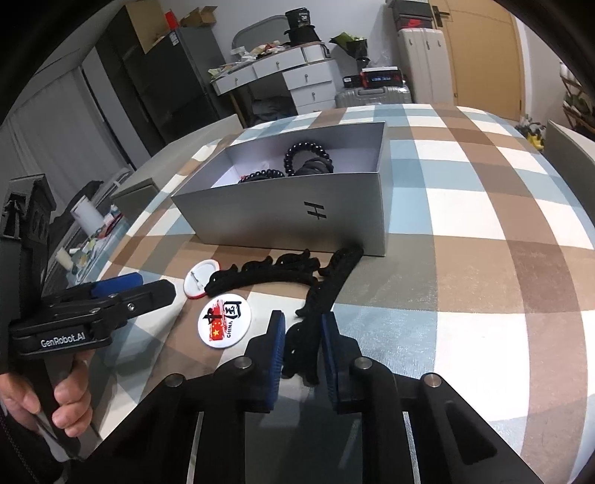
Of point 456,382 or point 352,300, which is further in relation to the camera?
point 352,300

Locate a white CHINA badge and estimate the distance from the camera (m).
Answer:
(224, 321), 0.149 m

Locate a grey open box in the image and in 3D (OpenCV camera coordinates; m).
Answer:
[290, 220], at (-0.009, -0.027, 0.157)

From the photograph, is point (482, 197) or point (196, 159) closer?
point (482, 197)

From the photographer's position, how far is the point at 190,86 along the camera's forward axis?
1.391 m

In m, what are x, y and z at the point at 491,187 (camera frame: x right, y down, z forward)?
(0.187, -0.071, 0.164)

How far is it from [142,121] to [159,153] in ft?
6.997

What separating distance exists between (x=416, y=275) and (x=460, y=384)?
0.247 feet

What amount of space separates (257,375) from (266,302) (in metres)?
0.085

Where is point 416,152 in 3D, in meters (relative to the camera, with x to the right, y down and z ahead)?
(0.139, -0.132, 0.237)

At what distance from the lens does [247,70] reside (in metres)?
1.270

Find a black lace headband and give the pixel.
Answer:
(275,272)

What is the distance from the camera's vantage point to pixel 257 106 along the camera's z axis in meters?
1.684

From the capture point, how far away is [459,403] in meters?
0.051

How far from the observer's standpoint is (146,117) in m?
1.763

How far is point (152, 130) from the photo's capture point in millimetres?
1904

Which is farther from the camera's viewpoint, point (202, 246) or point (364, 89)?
point (364, 89)

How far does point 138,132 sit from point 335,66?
7.781 ft

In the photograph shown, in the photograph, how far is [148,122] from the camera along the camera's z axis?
1.813m

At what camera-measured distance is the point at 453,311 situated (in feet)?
0.367
